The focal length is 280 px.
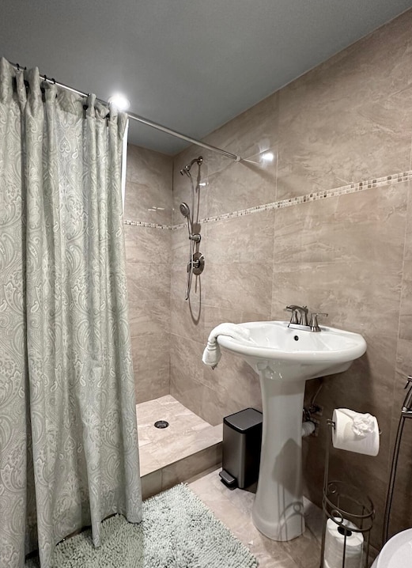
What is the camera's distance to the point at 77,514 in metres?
1.23

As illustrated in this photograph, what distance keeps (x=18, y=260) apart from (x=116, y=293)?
406 millimetres

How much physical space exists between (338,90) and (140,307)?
1.90 m

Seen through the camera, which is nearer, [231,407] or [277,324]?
[277,324]

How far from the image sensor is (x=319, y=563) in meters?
1.17

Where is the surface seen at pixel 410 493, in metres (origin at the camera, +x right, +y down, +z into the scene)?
(0.81, 0.83, 1.13)

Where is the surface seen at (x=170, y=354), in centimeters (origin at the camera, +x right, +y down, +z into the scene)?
(-33, 64, 254)

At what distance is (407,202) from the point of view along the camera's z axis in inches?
45.3

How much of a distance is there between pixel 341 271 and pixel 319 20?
104 cm

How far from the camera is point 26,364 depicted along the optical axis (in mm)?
1046

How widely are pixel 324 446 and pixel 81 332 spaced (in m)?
1.31

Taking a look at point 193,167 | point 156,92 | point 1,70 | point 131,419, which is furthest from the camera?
point 193,167

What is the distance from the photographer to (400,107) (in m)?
1.18

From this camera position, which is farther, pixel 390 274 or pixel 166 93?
pixel 166 93

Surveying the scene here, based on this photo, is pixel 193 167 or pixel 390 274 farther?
pixel 193 167

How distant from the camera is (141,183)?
7.70 feet

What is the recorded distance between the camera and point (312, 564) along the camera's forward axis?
45.7 inches

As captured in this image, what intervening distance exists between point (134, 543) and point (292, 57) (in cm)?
235

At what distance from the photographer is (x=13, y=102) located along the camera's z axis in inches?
40.9

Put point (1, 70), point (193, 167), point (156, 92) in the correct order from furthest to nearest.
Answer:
point (193, 167) → point (156, 92) → point (1, 70)

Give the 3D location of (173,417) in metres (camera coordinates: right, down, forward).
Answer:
(-0.26, 1.06, 2.19)

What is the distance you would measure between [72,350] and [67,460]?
484 mm

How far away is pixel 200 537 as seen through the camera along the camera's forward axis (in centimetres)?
124
